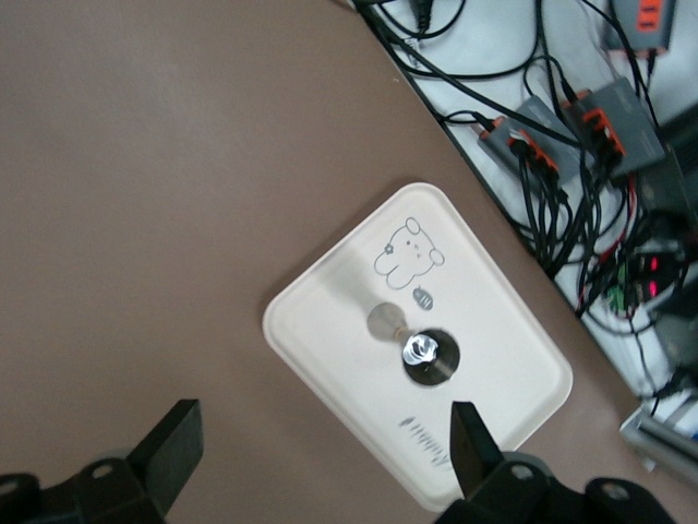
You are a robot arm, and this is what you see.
What's the range from the camera to pixel 130,227? (in inches)
Answer:
14.3 inches, roughly.
What's the distance to pixel 257,234 from the camera position? (in inches)
Answer:
Around 15.3 inches.
From where the camera is, is pixel 609,225 the more distant one compared to pixel 55,493? (yes/no)
Answer:
yes
the depth at pixel 417,356? (in inches)
Answer:
Maybe 12.7 inches.
